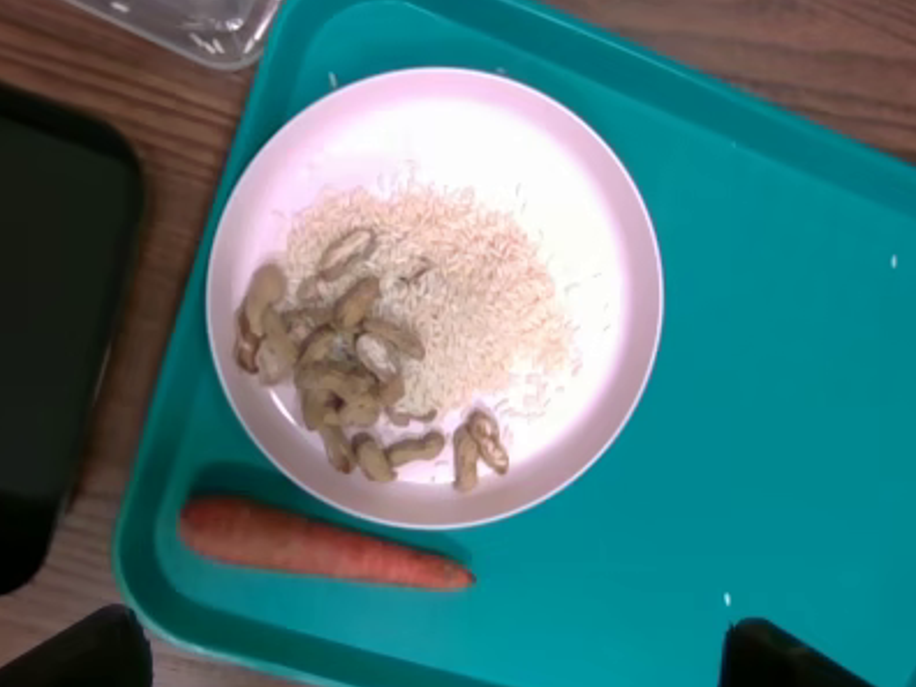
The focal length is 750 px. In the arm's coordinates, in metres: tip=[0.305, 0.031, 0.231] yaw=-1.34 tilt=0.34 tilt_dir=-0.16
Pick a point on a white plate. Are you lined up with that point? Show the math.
White plate: pixel (452, 128)
Going straight down, the gripper lands at: (365, 389)
Offset right in the image ≈ 0.036 m
Offset up in the image ≈ 0.106 m
Image right, in the arm's axes = (cos(yaw), sin(yaw)) = (cos(-1.34), sin(-1.34)) = (0.229, -0.973)
Image up, in the arm's axes = (-sin(yaw), cos(yaw)) = (0.973, 0.229)
Move = offset right × image right + offset up × image up = 0.036 × (0.229, -0.973) + 0.106 × (0.973, 0.229) = (0.111, -0.011) m
Target = tip + move = (0.305, 0.031) + (0.111, -0.011) = (0.416, 0.020) m
Length of the move = √(0.111² + (-0.011)²) = 0.112 m
Lined up (within 0.02 m)? 0.112 ≥ 0.02, so no
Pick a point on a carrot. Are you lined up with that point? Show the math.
Carrot: pixel (237, 530)
Going straight down, the gripper lands at: (365, 389)
Offset right in the image ≈ -0.053 m
Offset up in the image ≈ -0.058 m
Image right, in the arm's axes = (cos(yaw), sin(yaw)) = (cos(-1.34), sin(-1.34)) = (0.229, -0.973)
Image up, in the arm's axes = (-sin(yaw), cos(yaw)) = (0.973, 0.229)
Move = offset right × image right + offset up × image up = -0.053 × (0.229, -0.973) + (-0.058) × (0.973, 0.229) = (-0.069, 0.038) m
Target = tip + move = (0.305, 0.031) + (-0.069, 0.038) = (0.236, 0.069) m
Length of the move = √((-0.069)² + 0.038²) = 0.079 m
Lined up (within 0.02 m)? 0.079 ≥ 0.02, so no
